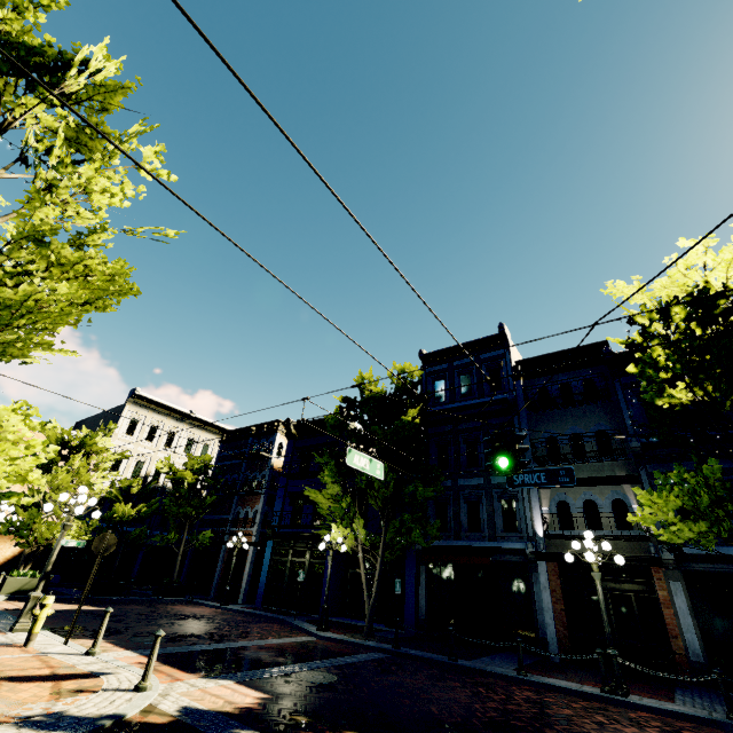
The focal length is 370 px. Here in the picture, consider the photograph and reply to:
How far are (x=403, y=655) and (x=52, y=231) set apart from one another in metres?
14.0

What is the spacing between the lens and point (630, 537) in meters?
12.4

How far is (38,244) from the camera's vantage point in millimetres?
5727

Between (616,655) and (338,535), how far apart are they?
32.7 feet

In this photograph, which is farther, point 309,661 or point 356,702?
point 309,661

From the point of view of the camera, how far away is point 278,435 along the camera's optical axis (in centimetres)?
2783

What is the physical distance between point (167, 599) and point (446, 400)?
1917 cm

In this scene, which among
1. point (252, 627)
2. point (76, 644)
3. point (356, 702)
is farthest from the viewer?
point (252, 627)

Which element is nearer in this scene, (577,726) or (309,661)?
(577,726)

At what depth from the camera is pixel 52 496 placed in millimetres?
16953

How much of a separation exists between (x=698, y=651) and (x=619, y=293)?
11.1 m

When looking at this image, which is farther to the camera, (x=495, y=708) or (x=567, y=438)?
(x=567, y=438)

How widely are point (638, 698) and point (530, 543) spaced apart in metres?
5.95

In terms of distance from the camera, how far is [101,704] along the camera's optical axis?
5727 mm

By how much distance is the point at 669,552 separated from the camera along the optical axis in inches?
479

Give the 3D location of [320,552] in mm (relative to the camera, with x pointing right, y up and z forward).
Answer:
(-2618, -10505, 20688)

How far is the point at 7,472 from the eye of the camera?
218 inches

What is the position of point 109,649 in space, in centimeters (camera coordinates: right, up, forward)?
(-647, -714, 923)

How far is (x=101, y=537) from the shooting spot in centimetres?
971

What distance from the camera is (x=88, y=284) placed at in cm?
663

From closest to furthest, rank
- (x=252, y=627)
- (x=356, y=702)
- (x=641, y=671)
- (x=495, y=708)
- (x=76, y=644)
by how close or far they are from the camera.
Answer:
(x=356, y=702) < (x=495, y=708) < (x=76, y=644) < (x=641, y=671) < (x=252, y=627)

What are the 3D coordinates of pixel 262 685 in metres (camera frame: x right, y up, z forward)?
(-2.14, -6.59, 7.57)

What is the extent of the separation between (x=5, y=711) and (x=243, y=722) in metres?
3.34
